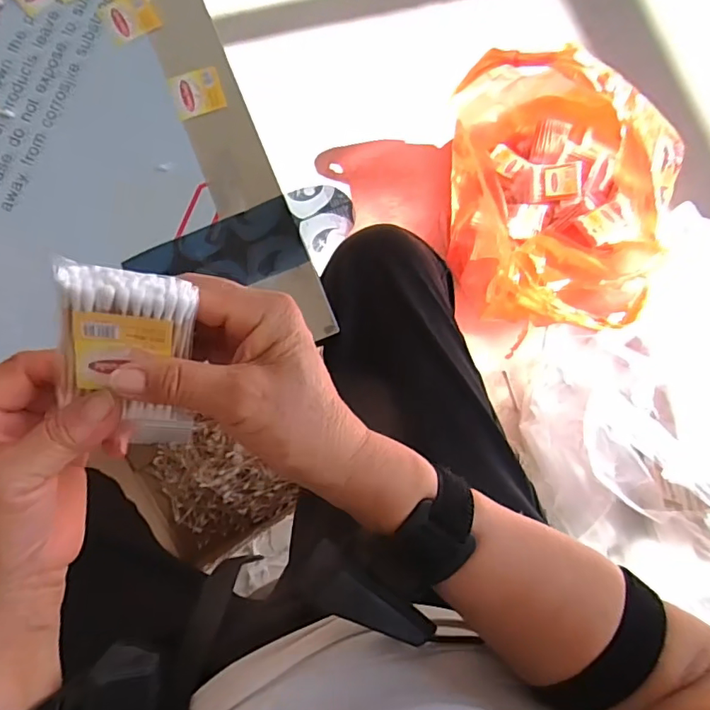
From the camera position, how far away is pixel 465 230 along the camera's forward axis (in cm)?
84.9

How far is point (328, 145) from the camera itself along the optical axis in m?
0.921

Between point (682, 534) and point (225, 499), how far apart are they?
24.53 inches

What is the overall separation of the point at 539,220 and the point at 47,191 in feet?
2.225

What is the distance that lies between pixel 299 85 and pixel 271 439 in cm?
86.5

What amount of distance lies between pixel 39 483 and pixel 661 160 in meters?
0.828

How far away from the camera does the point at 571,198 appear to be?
809mm

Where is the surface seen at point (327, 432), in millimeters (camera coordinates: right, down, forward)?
(-13, 35, 238)

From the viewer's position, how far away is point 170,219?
0.440 metres

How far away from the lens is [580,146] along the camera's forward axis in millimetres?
820

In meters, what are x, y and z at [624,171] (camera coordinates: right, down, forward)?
(0.375, -0.256, 0.732)

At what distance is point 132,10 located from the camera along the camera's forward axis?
452mm

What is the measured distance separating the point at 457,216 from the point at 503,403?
0.318m

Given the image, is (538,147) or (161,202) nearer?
(161,202)

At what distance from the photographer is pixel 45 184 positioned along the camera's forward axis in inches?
17.52

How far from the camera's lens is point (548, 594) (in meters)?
0.245

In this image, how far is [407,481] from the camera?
247mm

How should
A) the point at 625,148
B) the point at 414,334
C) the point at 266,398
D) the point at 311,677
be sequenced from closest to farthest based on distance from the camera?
the point at 266,398 → the point at 311,677 → the point at 414,334 → the point at 625,148

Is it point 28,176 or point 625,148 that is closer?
point 28,176

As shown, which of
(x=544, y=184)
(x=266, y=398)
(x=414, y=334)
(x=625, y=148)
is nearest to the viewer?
(x=266, y=398)

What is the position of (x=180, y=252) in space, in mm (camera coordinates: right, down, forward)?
(-145, -86, 438)

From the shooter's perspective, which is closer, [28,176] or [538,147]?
[28,176]

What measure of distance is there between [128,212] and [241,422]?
297 millimetres
